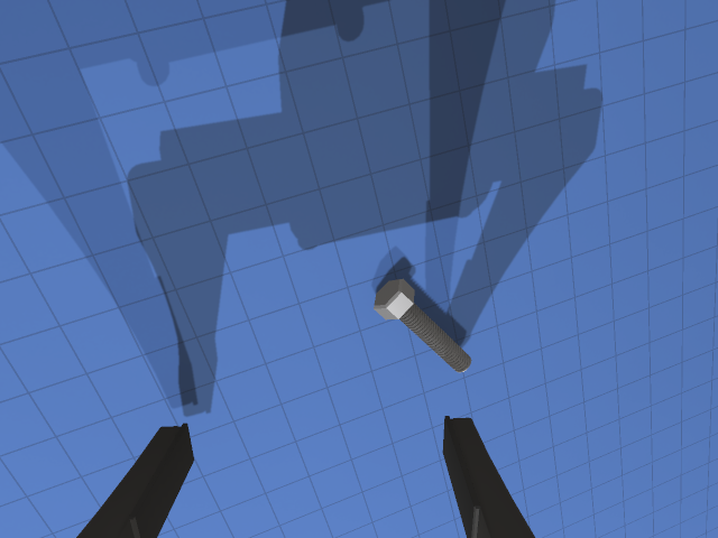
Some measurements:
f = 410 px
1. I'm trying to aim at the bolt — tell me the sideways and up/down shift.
The alignment correction needed for the bolt in the end effector's frame is 2.1cm right and 2.8cm up.
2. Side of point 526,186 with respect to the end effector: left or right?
Relative to the gripper, point 526,186 is on the right.
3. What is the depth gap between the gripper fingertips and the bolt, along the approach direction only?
The approach-axis offset between the TCP and the bolt is 1.2cm.
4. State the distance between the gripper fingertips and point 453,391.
Point 453,391 is located 4.6cm from the end effector's fingertips.
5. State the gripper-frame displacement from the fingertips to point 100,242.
Getting the fingertips onto point 100,242 requires moving 4.7cm left, 4.6cm up and 0.8cm forward.
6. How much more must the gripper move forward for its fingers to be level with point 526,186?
The along-axis distance from the fingertips to point 526,186 works out to 3.1cm.
